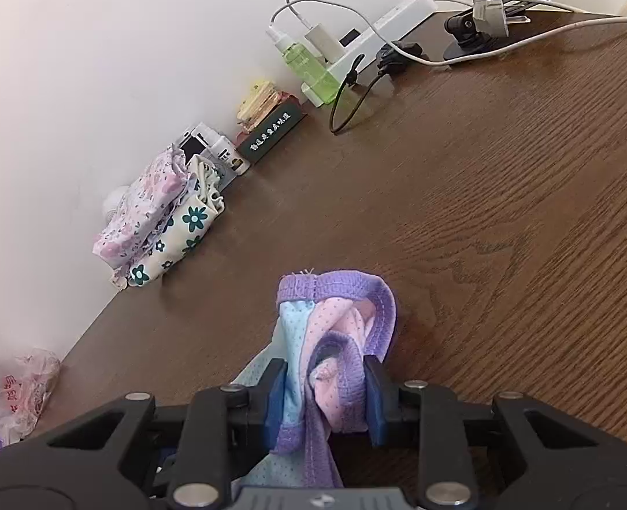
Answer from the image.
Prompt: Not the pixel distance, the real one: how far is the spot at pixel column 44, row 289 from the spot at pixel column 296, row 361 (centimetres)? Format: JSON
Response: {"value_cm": 86.3}

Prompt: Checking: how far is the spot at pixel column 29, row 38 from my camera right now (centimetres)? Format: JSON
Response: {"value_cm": 54.8}

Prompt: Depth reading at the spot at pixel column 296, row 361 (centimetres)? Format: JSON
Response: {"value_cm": 13.1}

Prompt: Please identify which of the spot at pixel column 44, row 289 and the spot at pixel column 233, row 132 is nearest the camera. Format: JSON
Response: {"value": "spot at pixel column 233, row 132"}

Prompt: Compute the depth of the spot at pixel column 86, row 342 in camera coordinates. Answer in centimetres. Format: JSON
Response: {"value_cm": 72.9}

